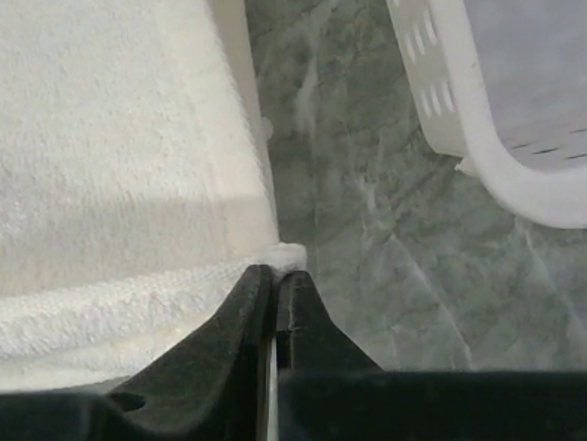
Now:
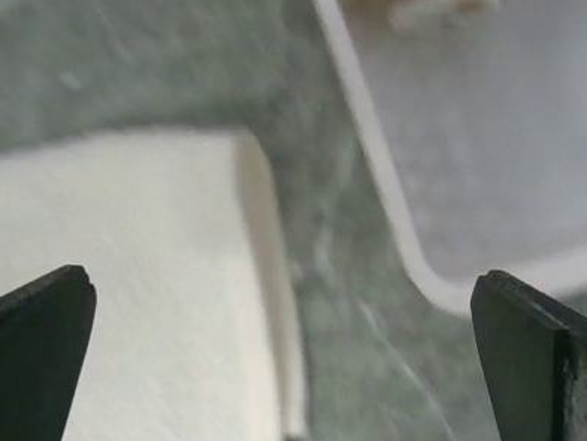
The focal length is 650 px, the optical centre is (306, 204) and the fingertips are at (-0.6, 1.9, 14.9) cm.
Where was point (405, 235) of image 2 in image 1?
[464, 79]
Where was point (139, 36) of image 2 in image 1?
out of view
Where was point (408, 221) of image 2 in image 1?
[472, 59]
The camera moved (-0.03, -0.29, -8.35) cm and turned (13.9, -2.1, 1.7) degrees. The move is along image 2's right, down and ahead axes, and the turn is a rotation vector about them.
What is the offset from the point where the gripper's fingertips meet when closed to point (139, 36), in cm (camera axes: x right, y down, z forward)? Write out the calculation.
Match in image 1: out of view, so can't triangulate
Estimated depth ≈ 29.5 cm
Right of the camera = (x - centre x) × depth / focal length = (139 - 306) × 29.5 / 650 = -7.6 cm
Down from the camera = (y - centre y) × depth / focal length = (36 - 204) × 29.5 / 650 = -7.6 cm
From the fingertips = (right, down, depth) - fingertips = (-7.6, -7.6, 29.5) - (-0.6, 1.9, 14.9) = (-7.0, -9.5, 14.6) cm
Would the fingertips close on that exact spot? no
